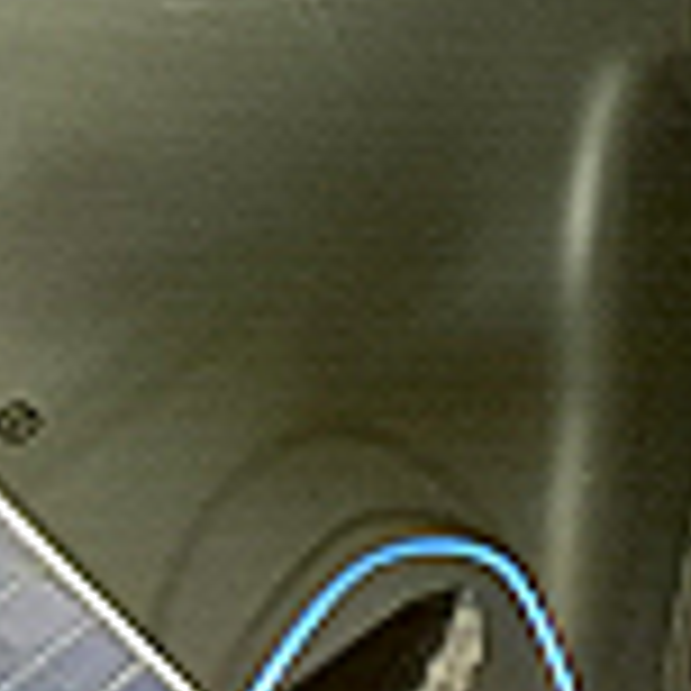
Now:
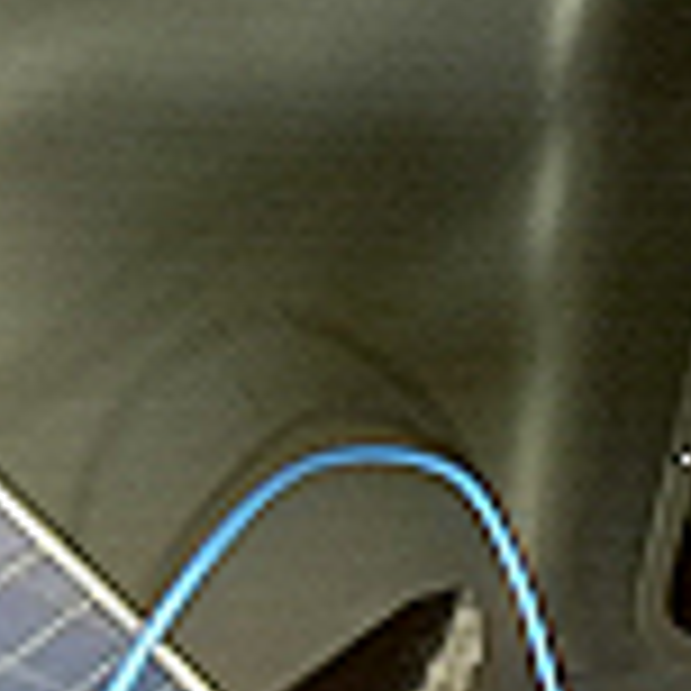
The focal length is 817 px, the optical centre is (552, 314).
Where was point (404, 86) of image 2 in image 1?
[445, 217]
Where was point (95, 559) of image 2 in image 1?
[177, 656]
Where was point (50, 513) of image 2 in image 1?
[134, 614]
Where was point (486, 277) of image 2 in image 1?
[518, 379]
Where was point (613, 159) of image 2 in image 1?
[628, 270]
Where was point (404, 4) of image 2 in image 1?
[444, 148]
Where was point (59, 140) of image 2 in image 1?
[153, 284]
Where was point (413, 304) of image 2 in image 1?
[455, 407]
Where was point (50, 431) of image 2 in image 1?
[139, 540]
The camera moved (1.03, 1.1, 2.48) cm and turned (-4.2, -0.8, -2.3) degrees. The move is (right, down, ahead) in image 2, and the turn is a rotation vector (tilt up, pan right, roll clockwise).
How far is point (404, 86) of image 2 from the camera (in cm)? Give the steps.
In image 1: (445, 217)
Lens distortion: small
Without the rotation = (445, 217) rotated by (4.2, 0.8, 2.3) degrees = (461, 152)
Parallax in y = 152 - 86 = 66 px
Pixels from centre = 152 - 314 = -162 px
Depth = (focal length × move down - pixels from centre × move ahead) / parallax = (817 × 1.1 - (-162) × 2.48) / 66 = (898.7 - (-401.76)) / 66 = 1300.46 / 66 = 19.7 cm
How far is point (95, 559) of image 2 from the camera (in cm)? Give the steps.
In image 1: (177, 656)
Lens distortion: small
Without the rotation = (177, 656) rotated by (4.2, 0.8, 2.3) degrees = (189, 571)
Parallax in x = 189 - 95 = 94 px
Pixels from centre = 189 - 552 = -363 px
Depth = (focal length × move right - pixels from centre × move ahead) / parallax = (817 × 1.03 - (-363) × 2.48) / 94 = (841.51 - (-900.24)) / 94 = 1741.75 / 94 = 18.5 cm
